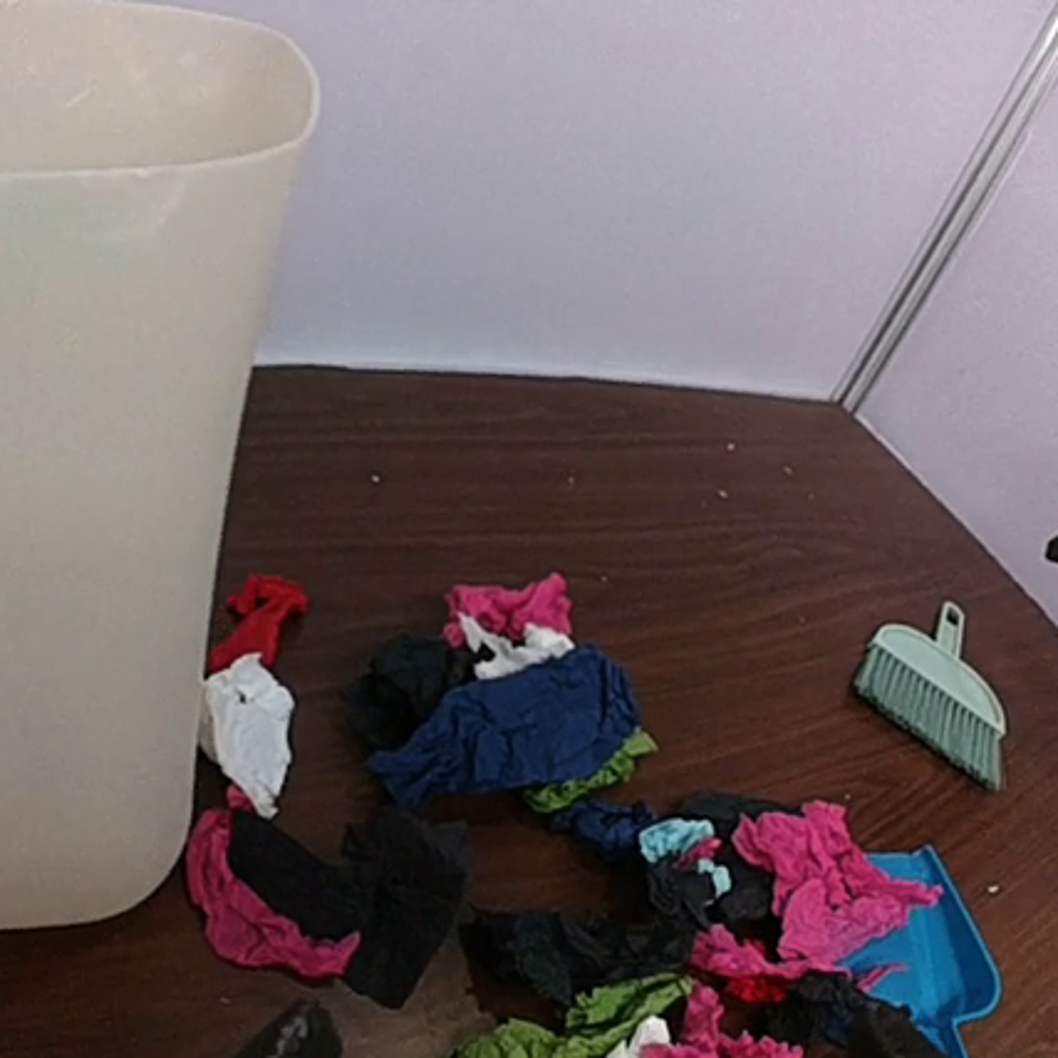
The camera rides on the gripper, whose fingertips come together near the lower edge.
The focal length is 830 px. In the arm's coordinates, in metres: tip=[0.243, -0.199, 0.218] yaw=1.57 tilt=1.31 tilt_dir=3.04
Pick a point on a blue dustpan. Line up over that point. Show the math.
Blue dustpan: pixel (950, 984)
Going straight down, the gripper lands: below the image
Error right in the image ≈ 0.276 m
Error up in the image ≈ 0.129 m
Image right, in the arm's axes = (cos(yaw), sin(yaw)) = (cos(1.57), sin(1.57)) = (0.001, 1.000)
Image up, in the arm's axes = (-sin(yaw), cos(yaw)) = (-1.000, 0.001)
Move = error right × image right + error up × image up = 0.276 × (0.001, 1.000) + 0.129 × (-1.000, 0.001) = (-0.129, 0.276) m
Target = tip + move = (0.243, -0.199) + (-0.129, 0.276) = (0.114, 0.077) m
Distance to move = √((-0.129)² + 0.276²) = 0.305 m
Lined up already (within 0.02 m)? 0.305 ≥ 0.02, so no
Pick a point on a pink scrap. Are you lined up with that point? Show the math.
Pink scrap: pixel (251, 935)
Going straight down, the gripper lands: below the image
Error right in the image ≈ -0.058 m
Error up in the image ≈ 0.098 m
Image right, in the arm's axes = (cos(yaw), sin(yaw)) = (cos(1.57), sin(1.57)) = (0.001, 1.000)
Image up, in the arm's axes = (-sin(yaw), cos(yaw)) = (-1.000, 0.001)
Move = error right × image right + error up × image up = -0.058 × (0.001, 1.000) + 0.098 × (-1.000, 0.001) = (-0.098, -0.058) m
Target = tip + move = (0.243, -0.199) + (-0.098, -0.058) = (0.145, -0.257) m
Distance to move = √((-0.098)² + (-0.058)²) = 0.114 m
Lined up (within 0.02 m)? 0.114 ≥ 0.02, so no
